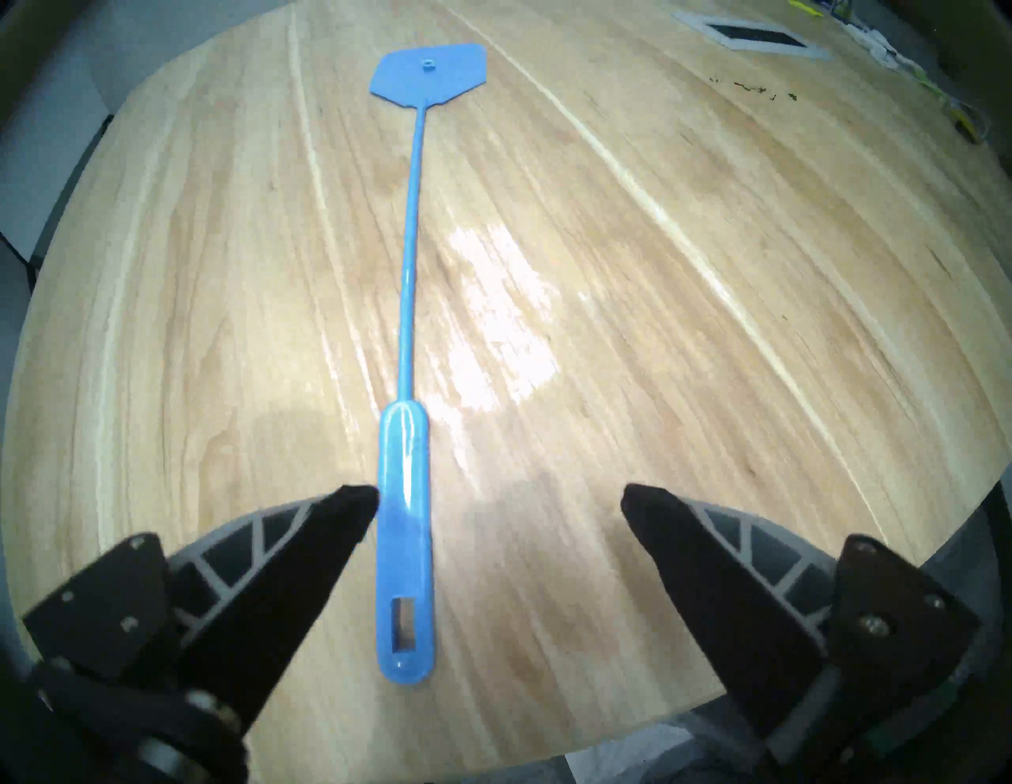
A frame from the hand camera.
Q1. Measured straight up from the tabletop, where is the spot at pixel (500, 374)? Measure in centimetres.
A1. 0.0 cm

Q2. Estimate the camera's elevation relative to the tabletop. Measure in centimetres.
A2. 16.7 cm

